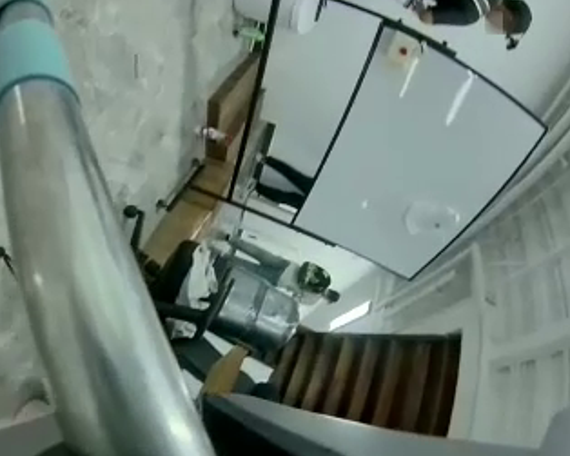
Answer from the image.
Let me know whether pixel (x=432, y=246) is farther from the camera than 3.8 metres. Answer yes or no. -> No.
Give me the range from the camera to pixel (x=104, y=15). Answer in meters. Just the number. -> 0.65
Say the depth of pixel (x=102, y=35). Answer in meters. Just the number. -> 0.67
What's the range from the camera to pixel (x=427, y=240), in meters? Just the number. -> 1.75
